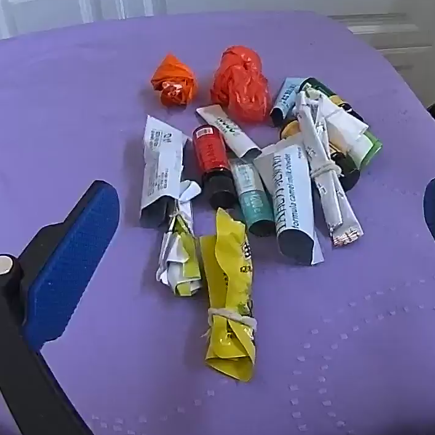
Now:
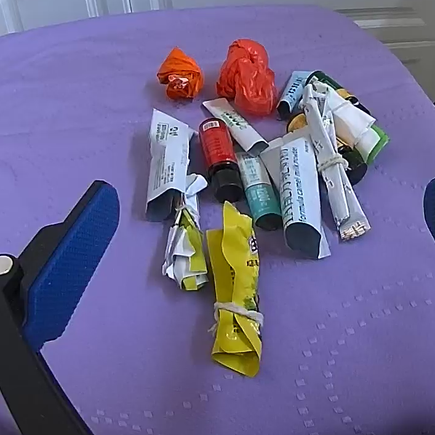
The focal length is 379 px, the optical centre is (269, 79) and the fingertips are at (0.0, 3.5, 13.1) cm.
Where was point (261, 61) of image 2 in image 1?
[255, 67]
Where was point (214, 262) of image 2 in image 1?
[208, 268]
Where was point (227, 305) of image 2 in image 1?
[221, 310]
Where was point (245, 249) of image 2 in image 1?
[239, 255]
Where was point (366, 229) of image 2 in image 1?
[359, 235]
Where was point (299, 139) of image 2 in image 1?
[293, 146]
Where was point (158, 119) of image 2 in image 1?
[152, 125]
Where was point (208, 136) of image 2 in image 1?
[202, 143]
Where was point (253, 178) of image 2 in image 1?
[247, 185]
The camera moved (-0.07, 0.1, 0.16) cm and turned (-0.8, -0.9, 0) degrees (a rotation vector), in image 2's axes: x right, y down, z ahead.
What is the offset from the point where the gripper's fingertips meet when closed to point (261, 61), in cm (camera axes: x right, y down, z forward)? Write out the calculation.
Match in image 1: (255, 67)
Lens distortion: small
With the camera's turn undone = (255, 67) rotated by (0.8, 0.9, 0) degrees = (261, 62)
Disparity in y = 62 - 61 = 1 px, too small to triangulate
Estimated depth: about 36.3 cm
Right of the camera = (x - centre x) * depth / focal length = (261 - 269) * 36.3 / 379 = -0.8 cm
Down from the camera = (y - centre y) * depth / focal length = (61 - 79) * 36.3 / 379 = -1.7 cm
From the fingertips = (right, down, depth) - fingertips = (-0.8, -1.7, 36.3) - (0.0, 3.5, 13.1) = (-0.8, -5.2, 23.2) cm
Between the fingers? no
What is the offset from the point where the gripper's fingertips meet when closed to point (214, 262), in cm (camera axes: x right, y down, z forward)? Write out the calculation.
Match in image 1: (208, 268)
Lens distortion: too large to triangulate
Estimated depth: about 17.8 cm
Right of the camera: about -2.9 cm
Down from the camera: about 9.5 cm
From the fingertips = (right, down, depth) - fingertips = (-2.9, 9.5, 17.8) - (0.0, 3.5, 13.1) = (-2.9, 6.0, 4.7) cm
Between the fingers? no
